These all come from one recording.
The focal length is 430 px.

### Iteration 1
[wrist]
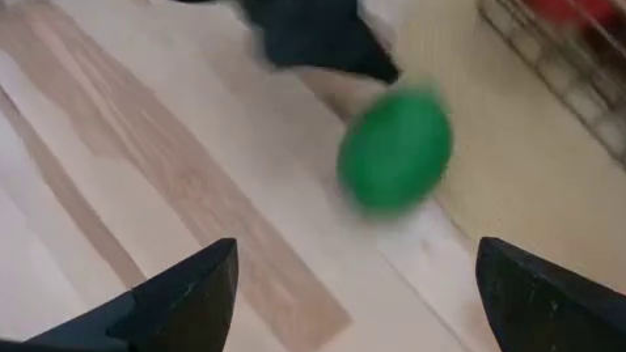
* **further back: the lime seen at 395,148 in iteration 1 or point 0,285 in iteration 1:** point 0,285 in iteration 1
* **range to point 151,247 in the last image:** 30.2 cm

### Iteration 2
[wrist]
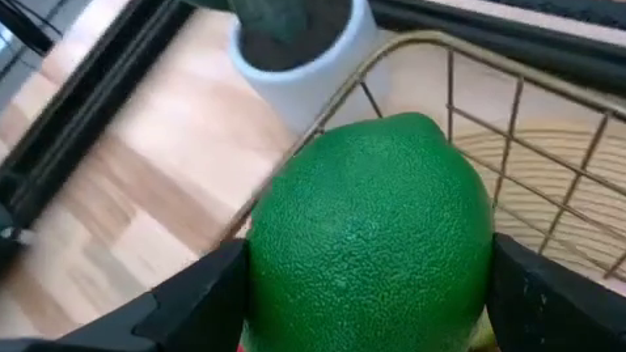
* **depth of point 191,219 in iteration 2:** 33.4 cm
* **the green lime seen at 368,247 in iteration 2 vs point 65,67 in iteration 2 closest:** the green lime seen at 368,247 in iteration 2

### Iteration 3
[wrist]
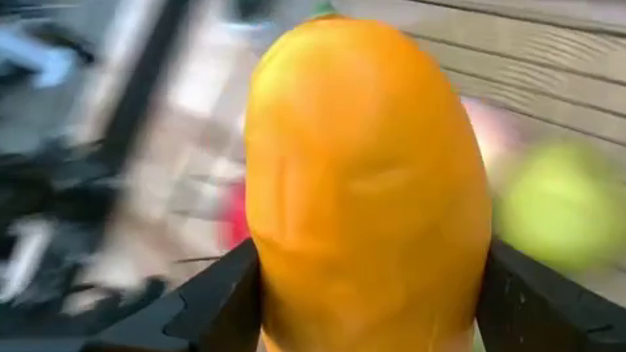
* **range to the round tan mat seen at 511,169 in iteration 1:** 29.7 cm
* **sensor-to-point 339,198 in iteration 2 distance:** 9.2 cm
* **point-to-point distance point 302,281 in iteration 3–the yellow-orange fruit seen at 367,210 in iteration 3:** 2.0 cm
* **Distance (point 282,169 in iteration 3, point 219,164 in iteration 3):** 43.0 cm
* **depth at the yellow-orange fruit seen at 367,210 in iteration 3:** 7.7 cm
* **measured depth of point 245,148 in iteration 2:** 34.3 cm
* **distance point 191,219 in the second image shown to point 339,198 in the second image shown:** 26.4 cm
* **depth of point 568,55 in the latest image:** 31.7 cm
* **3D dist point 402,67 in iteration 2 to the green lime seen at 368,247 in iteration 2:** 25.5 cm
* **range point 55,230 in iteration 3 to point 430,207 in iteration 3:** 60.3 cm
